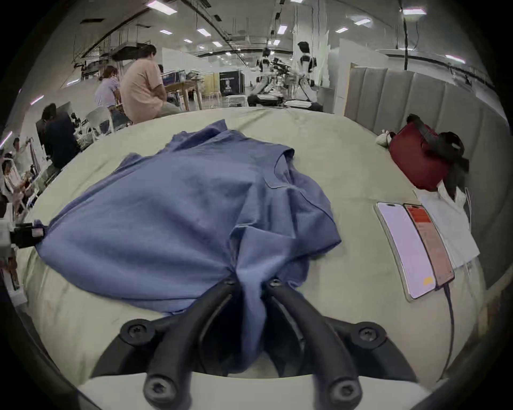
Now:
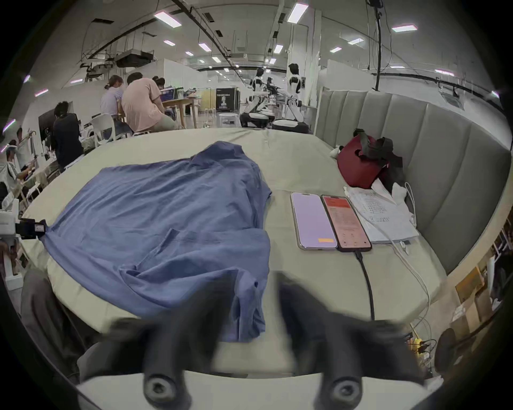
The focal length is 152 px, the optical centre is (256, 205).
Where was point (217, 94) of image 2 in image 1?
[221, 78]
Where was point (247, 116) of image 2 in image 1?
[255, 98]
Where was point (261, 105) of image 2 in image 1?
[269, 86]
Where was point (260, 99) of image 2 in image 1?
[268, 79]
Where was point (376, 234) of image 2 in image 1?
[456, 258]
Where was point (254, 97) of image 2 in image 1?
[262, 77]
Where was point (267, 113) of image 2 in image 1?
[276, 94]
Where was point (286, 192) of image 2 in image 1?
[367, 201]
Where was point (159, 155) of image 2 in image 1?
[157, 143]
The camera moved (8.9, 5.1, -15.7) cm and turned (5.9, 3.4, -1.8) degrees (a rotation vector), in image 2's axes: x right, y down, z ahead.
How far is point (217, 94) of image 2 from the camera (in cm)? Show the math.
In image 1: (221, 78)
Lens distortion: too large to triangulate
Estimated depth ≈ 551.6 cm
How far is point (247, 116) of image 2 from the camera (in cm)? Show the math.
In image 1: (255, 98)
Lens distortion: too large to triangulate
Estimated depth ≈ 323.4 cm
